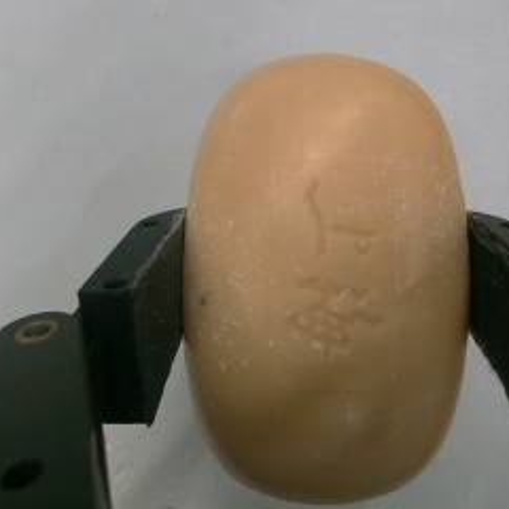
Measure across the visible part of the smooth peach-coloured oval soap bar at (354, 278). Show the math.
Physical span ≈ 5.7 cm
Edges: (185, 278), (467, 278)
Apparent span = 467 - 185 = 282 px
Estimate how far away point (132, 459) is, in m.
0.142
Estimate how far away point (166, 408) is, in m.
0.144
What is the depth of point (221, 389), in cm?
8.7
